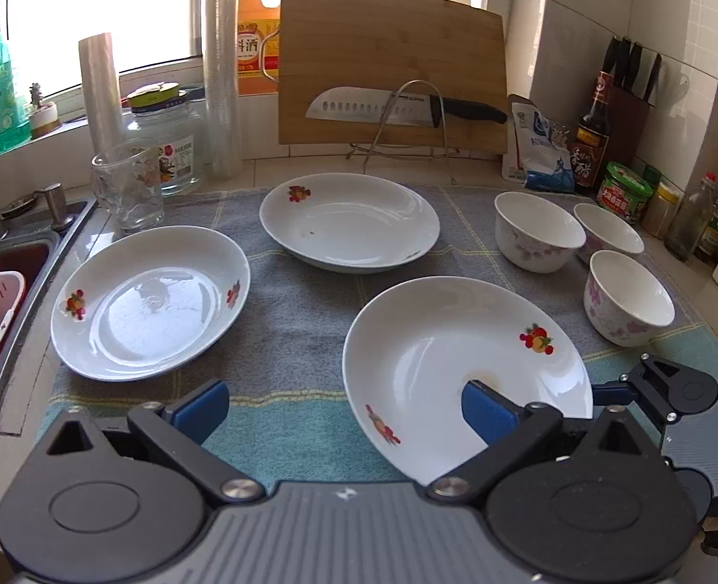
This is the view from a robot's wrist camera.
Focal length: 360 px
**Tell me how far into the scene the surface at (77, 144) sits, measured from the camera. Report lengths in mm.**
approx. 425 mm

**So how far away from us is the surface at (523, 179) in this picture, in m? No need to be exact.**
approx. 0.57 m

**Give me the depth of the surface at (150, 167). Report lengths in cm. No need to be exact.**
approx. 33 cm

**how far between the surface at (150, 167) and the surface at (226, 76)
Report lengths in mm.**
approx. 168 mm

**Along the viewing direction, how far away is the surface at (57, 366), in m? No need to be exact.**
approx. 0.23 m

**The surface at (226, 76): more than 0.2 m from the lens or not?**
yes

